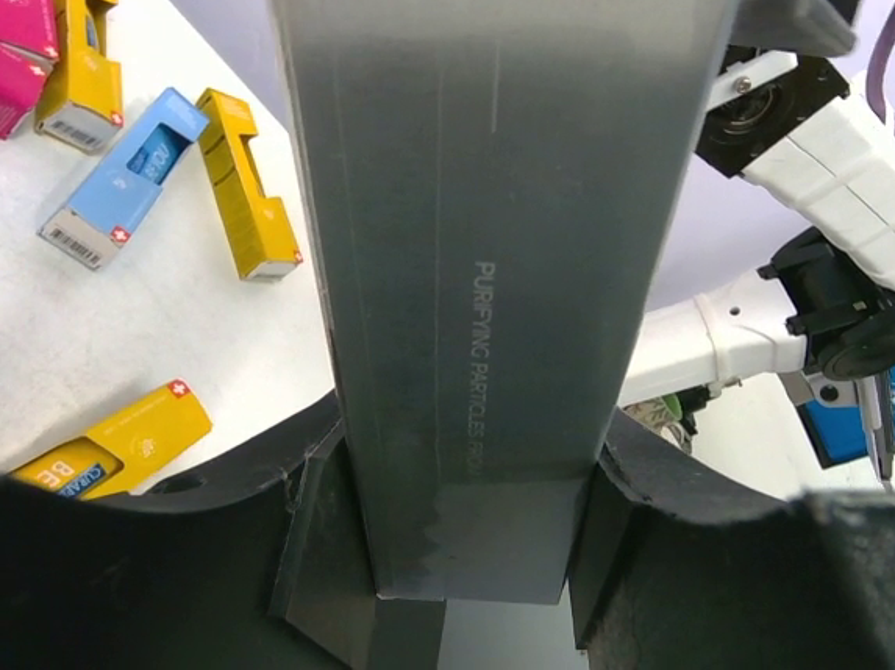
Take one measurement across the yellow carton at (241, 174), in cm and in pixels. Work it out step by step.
Physical size ≈ 16.2 cm
Edges: (216, 91), (273, 278)
Size in the image = sqrt((273 - 216)^2 + (278 - 91)^2) = 195 px
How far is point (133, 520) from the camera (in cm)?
5.8
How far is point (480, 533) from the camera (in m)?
0.111
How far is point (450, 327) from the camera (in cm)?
7.8
